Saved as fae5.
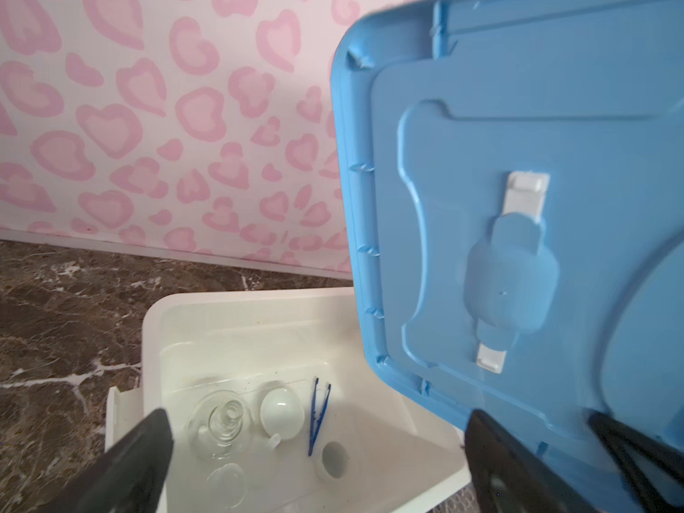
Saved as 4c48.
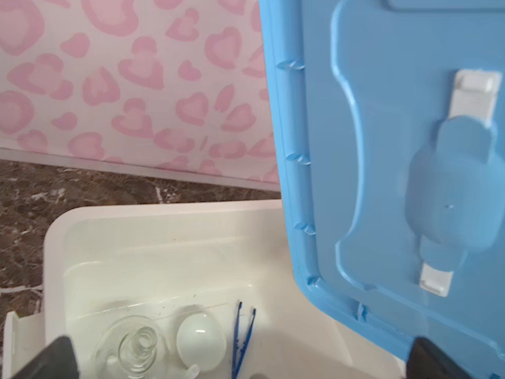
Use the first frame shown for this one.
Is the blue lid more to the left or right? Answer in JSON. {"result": "right"}
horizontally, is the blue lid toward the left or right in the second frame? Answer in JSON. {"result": "right"}
